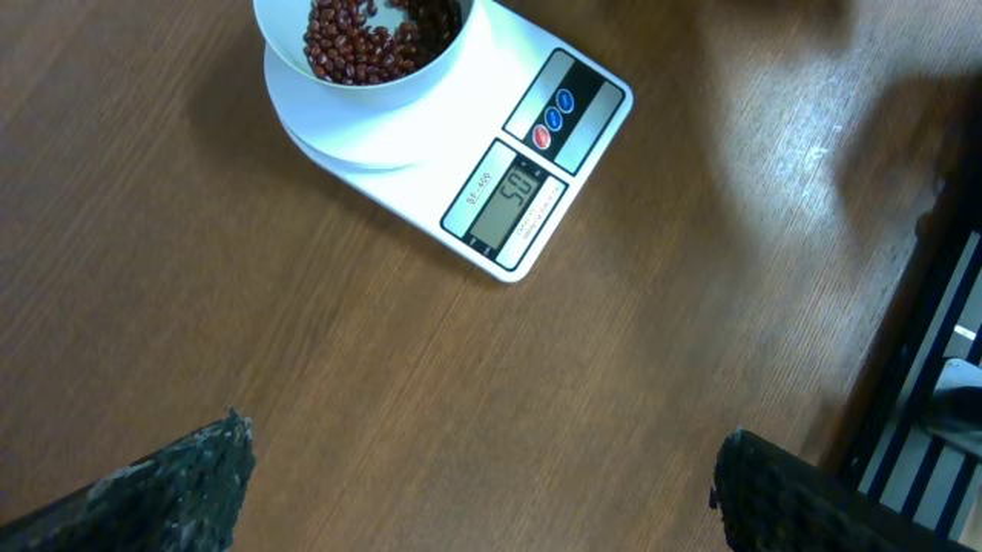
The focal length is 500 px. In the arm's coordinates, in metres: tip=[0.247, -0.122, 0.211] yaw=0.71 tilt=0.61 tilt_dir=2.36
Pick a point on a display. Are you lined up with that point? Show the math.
Display: pixel (507, 206)
Going straight down, the gripper lands at: (508, 385)
Offset right in the picture ≈ -0.001 m
Offset up in the picture ≈ 0.111 m
Picture right, in the arm's axes = (cos(yaw), sin(yaw)) = (cos(0.71), sin(0.71)) = (0.758, 0.652)
Picture up, in the arm's axes = (-sin(yaw), cos(yaw)) = (-0.652, 0.758)
Move = offset right * picture right + offset up * picture up = -0.001 * (0.758, 0.652) + 0.111 * (-0.652, 0.758) = (-0.073, 0.083) m
New position = tip + move = (0.247, -0.122) + (-0.073, 0.083) = (0.174, -0.039) m
Length of the move = sqrt((-0.073)^2 + 0.083^2) = 0.111 m
Lined up (within 0.02 m)? 0.111 >= 0.02, so no
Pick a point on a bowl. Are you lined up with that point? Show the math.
Bowl: pixel (410, 91)
Going straight down, the gripper lands at: (508, 385)
Offset right in the picture ≈ -0.053 m
Offset up in the picture ≈ 0.160 m
Picture right, in the arm's axes = (cos(yaw), sin(yaw)) = (cos(0.71), sin(0.71)) = (0.758, 0.652)
Picture up, in the arm's axes = (-sin(yaw), cos(yaw)) = (-0.652, 0.758)
Move = offset right * picture right + offset up * picture up = -0.053 * (0.758, 0.652) + 0.160 * (-0.652, 0.758) = (-0.144, 0.087) m
New position = tip + move = (0.247, -0.122) + (-0.144, 0.087) = (0.103, -0.035) m
Length of the move = sqrt((-0.144)^2 + 0.087^2) = 0.168 m
Lined up (within 0.02 m)? 0.168 >= 0.02, so no
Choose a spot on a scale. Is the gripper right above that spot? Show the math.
Scale: pixel (471, 160)
Going straight down, the gripper lands at: (508, 385)
Offset right in the picture ≈ -0.023 m
Offset up in the picture ≈ 0.139 m
Picture right, in the arm's axes = (cos(yaw), sin(yaw)) = (cos(0.71), sin(0.71)) = (0.758, 0.652)
Picture up, in the arm's axes = (-sin(yaw), cos(yaw)) = (-0.652, 0.758)
Move = offset right * picture right + offset up * picture up = -0.023 * (0.758, 0.652) + 0.139 * (-0.652, 0.758) = (-0.108, 0.090) m
New position = tip + move = (0.247, -0.122) + (-0.108, 0.090) = (0.139, -0.032) m
Length of the move = sqrt((-0.108)^2 + 0.090^2) = 0.141 m
Lined up (within 0.02 m)? 0.141 >= 0.02, so no
